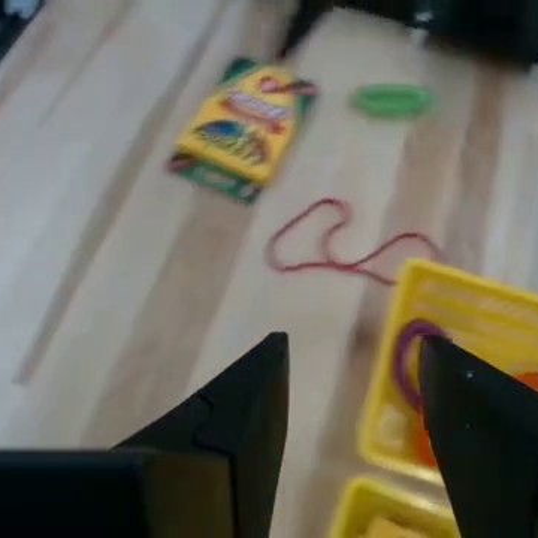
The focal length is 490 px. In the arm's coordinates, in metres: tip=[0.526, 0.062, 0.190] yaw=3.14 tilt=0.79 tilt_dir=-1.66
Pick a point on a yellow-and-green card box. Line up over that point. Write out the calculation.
Yellow-and-green card box: at (242, 127)
Spot straight below the gripper: (298, 438)
Offset right in the image: about -0.045 m
Offset up in the image: about 0.215 m
Image right, in the arm's axes = (cos(yaw), sin(yaw)) = (cos(3.14), sin(3.14)) = (-1.000, 0.002)
Image up, in the arm's axes = (-sin(yaw), cos(yaw)) = (-0.002, -1.000)
Move = offset right * image right + offset up * image up = -0.045 * (-1.000, 0.002) + 0.215 * (-0.002, -1.000) = (0.045, -0.215) m
Goal = tip + move = (0.526, 0.062) + (0.045, -0.215) = (0.571, -0.153) m
Distance to move = sqrt(0.045^2 + (-0.215)^2) = 0.220 m
Lined up before moving (within 0.02 m)? 0.220 >= 0.02, so no
